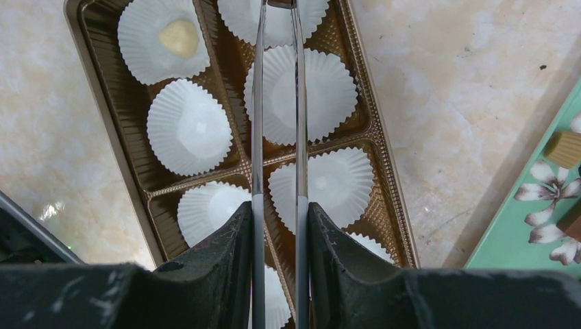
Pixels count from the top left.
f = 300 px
- How far sideways must you move the gripper to be aligned with the green tray at <523, 243>? (Unit: m) Answer in a sentence.
- That's 0.188 metres right.
- What's the z-distance of the green tray at <523, 243> from the camera? (Unit: m) Tell me briefly.
- Maybe 0.231 metres.
